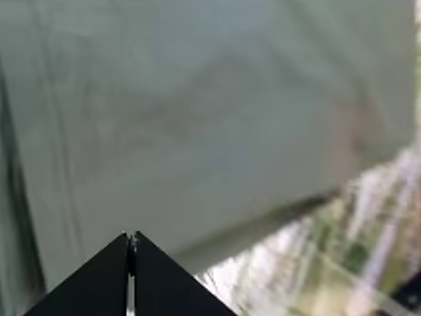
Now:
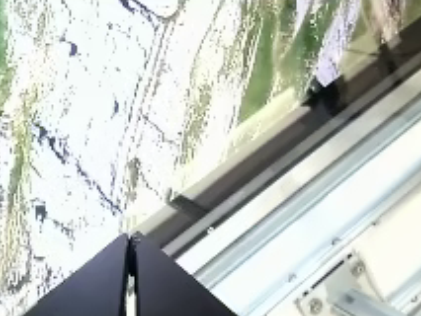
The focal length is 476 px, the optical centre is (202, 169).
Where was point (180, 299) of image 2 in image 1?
on the gripper
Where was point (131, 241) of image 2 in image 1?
on the gripper
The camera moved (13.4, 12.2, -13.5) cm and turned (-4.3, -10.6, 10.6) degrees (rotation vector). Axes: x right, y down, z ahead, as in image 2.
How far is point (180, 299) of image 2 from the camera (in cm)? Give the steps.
In image 1: it moves with the camera, so can't triangulate
Depth by eye ≈ 11.0 cm
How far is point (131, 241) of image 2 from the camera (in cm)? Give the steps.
In image 1: it moves with the camera, so can't triangulate
Depth by eye ≈ 15.1 cm
